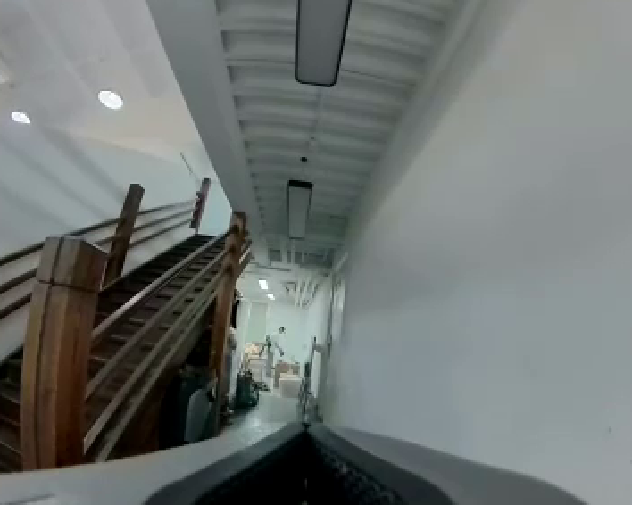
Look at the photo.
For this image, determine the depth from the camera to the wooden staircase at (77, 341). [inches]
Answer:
28.1 in
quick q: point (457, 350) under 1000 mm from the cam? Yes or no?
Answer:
Yes
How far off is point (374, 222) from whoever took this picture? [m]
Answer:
2.069 m
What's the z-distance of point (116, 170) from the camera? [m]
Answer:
2.692 m
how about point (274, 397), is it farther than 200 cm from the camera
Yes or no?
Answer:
Yes
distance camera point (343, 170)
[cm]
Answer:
236.4 cm
